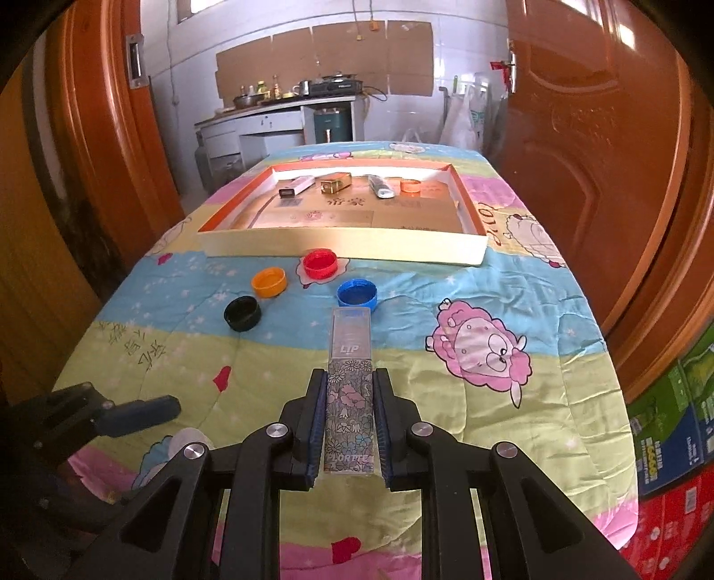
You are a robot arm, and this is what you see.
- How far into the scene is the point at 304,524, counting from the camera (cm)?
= 10.7
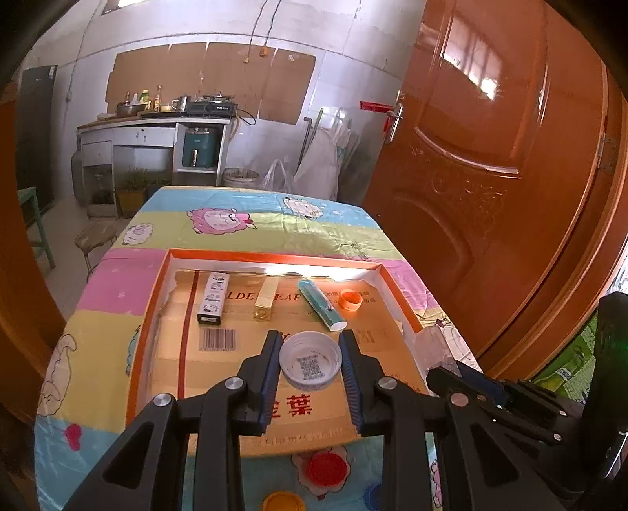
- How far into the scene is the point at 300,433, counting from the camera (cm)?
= 17.0
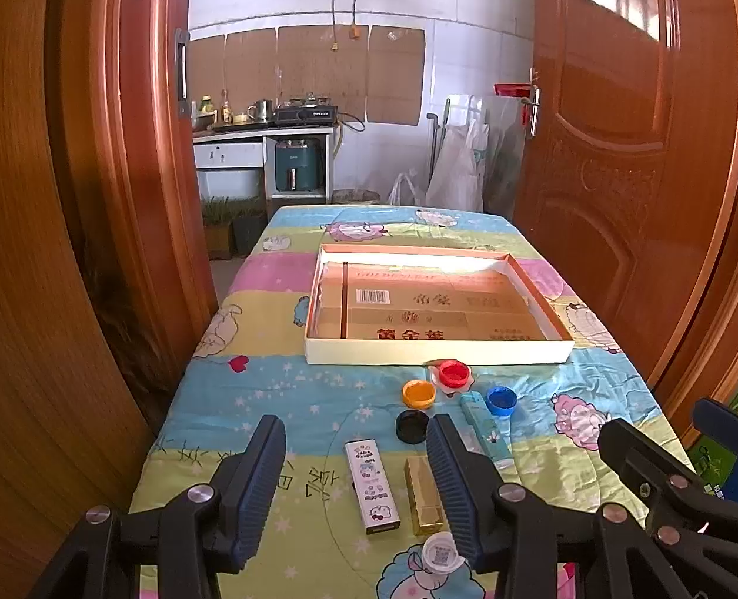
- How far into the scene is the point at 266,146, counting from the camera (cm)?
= 166.9
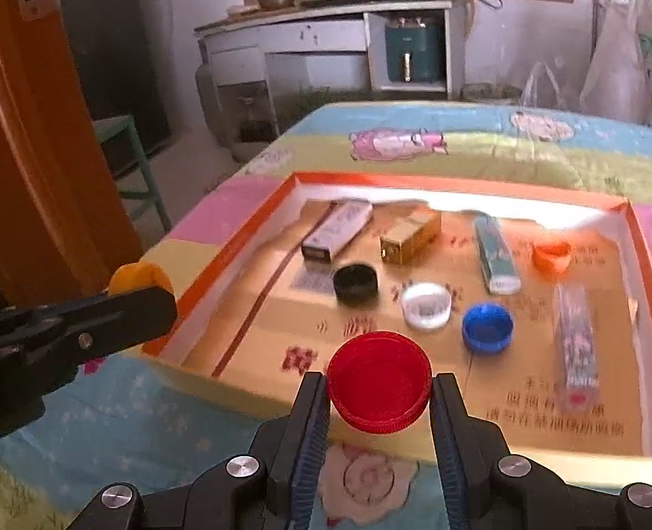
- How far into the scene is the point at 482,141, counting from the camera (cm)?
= 46.6
